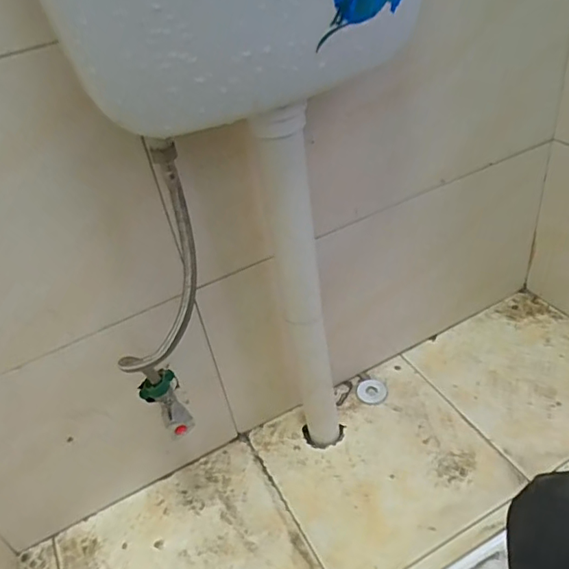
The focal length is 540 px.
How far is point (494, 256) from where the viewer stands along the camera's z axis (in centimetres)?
92.7

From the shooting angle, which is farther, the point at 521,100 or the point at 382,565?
the point at 521,100

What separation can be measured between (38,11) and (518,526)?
51.3 centimetres

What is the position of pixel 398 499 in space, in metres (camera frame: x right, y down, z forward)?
(0.154, 0.290, 0.728)

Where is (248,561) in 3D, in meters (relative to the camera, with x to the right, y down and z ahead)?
(-0.046, 0.352, 0.685)

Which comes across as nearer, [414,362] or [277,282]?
[277,282]

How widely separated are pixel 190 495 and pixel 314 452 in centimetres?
18.9

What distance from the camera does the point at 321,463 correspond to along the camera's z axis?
78.4cm

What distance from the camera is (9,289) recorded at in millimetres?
559

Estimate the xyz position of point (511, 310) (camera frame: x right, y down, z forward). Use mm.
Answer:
(412, 47, 976)

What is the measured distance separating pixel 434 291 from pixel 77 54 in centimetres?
68.4

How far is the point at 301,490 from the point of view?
0.756 meters

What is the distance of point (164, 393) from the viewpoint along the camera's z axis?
0.656 meters

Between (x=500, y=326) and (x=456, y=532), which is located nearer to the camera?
(x=456, y=532)

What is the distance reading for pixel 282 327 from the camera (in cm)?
71.6

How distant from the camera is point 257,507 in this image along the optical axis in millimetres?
744

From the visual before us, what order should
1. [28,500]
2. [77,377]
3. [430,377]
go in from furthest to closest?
[430,377] → [28,500] → [77,377]

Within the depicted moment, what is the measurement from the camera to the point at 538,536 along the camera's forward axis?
341mm

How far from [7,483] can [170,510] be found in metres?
0.214

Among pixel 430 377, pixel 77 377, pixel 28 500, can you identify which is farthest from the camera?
pixel 430 377

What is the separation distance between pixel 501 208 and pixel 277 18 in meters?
0.574

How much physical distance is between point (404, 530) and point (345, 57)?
57.0 cm

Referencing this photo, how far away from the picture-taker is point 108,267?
0.585 meters
